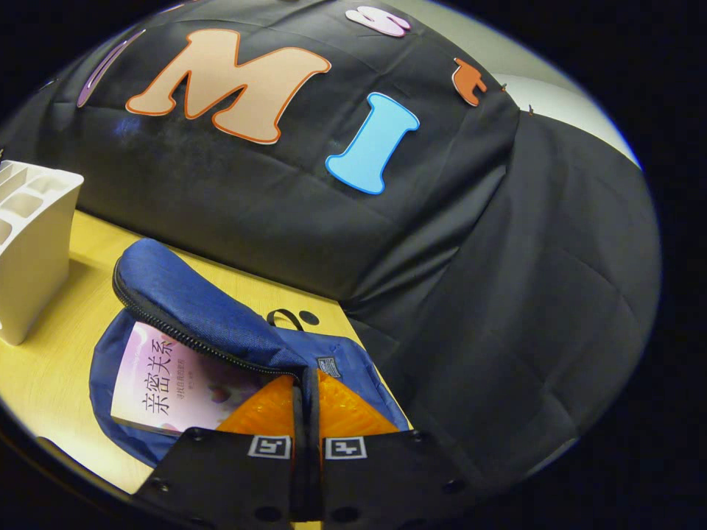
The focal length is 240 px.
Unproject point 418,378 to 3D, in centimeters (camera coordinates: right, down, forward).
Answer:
(26.5, 47.4, 77.1)

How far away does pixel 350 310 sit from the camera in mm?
751

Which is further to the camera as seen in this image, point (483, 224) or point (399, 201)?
point (483, 224)

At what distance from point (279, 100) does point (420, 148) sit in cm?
38.3

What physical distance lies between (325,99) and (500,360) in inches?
38.21

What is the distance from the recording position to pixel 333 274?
0.655 meters

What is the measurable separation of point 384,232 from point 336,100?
0.411 meters

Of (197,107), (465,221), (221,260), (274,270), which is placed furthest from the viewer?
(465,221)

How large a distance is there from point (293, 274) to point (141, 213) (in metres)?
0.443

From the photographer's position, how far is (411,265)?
2.417 feet

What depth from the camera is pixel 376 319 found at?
31.73 inches

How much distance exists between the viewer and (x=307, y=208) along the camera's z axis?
0.532 metres

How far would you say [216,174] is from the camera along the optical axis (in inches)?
16.12

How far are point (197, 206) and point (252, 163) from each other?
166mm

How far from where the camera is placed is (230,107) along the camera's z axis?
33.5 centimetres

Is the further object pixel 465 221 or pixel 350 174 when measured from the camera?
pixel 465 221

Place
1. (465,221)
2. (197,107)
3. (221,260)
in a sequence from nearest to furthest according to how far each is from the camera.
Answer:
(197,107)
(221,260)
(465,221)

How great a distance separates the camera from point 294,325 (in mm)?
483

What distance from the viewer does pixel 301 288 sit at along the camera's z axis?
652 millimetres

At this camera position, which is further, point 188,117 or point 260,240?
point 260,240

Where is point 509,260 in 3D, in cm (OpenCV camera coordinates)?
(54.3, -2.0, 68.5)

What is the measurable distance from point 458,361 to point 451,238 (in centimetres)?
47.4

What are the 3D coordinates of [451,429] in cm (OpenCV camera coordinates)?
(41.0, 67.3, 61.5)
